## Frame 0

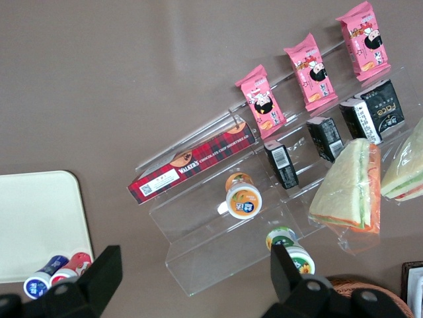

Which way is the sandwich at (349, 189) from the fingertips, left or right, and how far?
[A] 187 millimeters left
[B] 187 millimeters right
[B] 187 millimeters right
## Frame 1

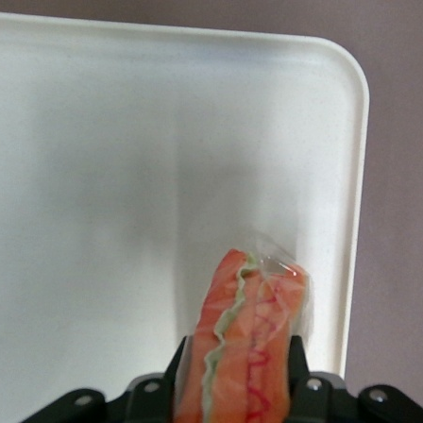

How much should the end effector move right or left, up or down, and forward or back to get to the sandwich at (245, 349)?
2 millimeters right, 9 millimeters up and 17 millimeters back
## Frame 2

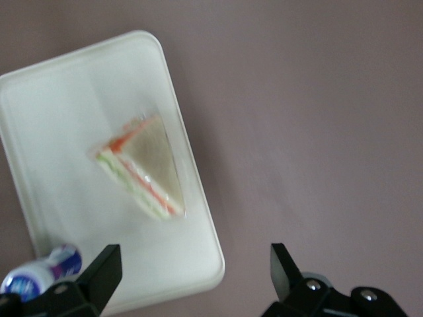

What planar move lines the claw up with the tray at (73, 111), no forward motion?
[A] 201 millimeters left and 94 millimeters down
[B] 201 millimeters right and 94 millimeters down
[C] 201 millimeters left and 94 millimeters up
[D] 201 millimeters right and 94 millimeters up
[C] 201 millimeters left and 94 millimeters up
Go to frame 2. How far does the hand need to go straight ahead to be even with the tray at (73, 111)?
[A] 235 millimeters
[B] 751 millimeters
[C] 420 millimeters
[A] 235 millimeters
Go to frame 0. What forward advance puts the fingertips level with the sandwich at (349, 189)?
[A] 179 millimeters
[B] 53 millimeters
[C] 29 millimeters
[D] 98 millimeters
[A] 179 millimeters
